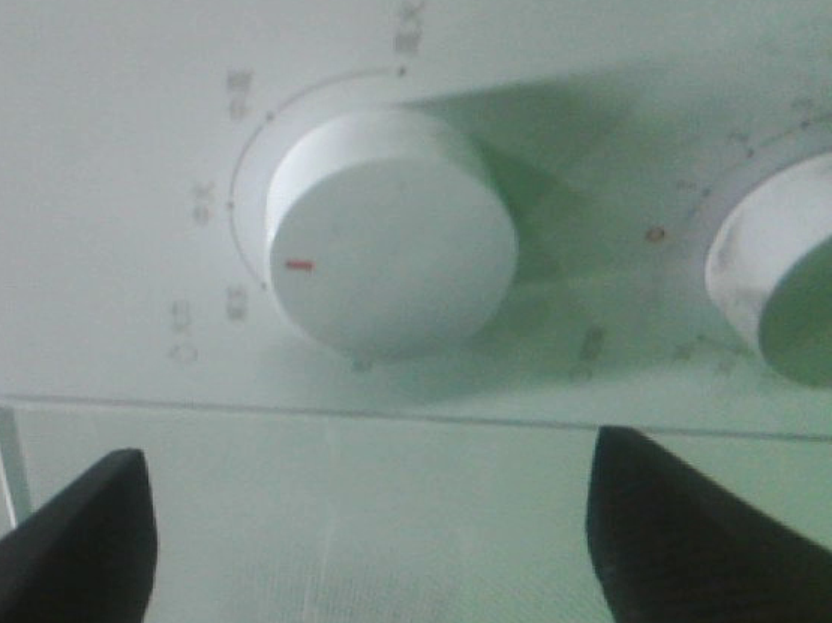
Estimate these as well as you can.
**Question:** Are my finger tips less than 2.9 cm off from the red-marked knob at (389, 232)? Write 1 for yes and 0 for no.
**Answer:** 0

